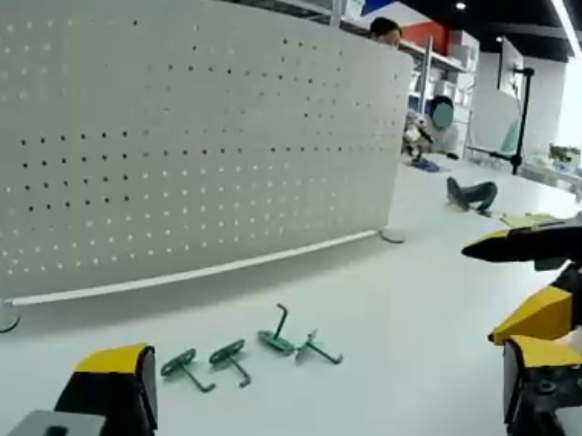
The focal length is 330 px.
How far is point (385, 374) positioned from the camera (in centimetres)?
30.2

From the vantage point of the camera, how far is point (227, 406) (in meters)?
0.254

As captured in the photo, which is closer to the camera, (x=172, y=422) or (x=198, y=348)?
(x=172, y=422)

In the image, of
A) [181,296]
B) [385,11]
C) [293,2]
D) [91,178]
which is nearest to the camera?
[91,178]

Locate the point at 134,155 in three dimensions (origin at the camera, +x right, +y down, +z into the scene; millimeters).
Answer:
(-188, -71, 348)

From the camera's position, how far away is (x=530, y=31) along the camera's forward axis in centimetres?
331.1

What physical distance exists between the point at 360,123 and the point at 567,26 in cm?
426.4

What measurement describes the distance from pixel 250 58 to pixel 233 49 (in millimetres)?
27

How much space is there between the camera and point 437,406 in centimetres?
25.5

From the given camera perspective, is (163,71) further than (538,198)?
No

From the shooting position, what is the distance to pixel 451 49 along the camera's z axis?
3993 mm

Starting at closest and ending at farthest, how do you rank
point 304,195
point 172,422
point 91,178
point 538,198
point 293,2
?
point 172,422 → point 91,178 → point 304,195 → point 538,198 → point 293,2

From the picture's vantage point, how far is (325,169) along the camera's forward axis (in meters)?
0.523

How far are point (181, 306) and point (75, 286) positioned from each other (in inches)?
5.92

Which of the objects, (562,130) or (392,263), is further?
(562,130)

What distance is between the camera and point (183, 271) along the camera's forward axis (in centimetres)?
44.0

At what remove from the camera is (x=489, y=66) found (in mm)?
4288

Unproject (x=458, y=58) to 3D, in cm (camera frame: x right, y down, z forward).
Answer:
(246.6, -236.8, 393.5)

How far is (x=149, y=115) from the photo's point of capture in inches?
13.46

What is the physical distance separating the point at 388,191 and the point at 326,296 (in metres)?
0.297

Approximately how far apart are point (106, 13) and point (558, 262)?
1.697 feet

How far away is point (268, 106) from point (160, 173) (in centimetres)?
17.1

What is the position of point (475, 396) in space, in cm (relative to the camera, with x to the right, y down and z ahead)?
(18.4, 19.1, 25.8)
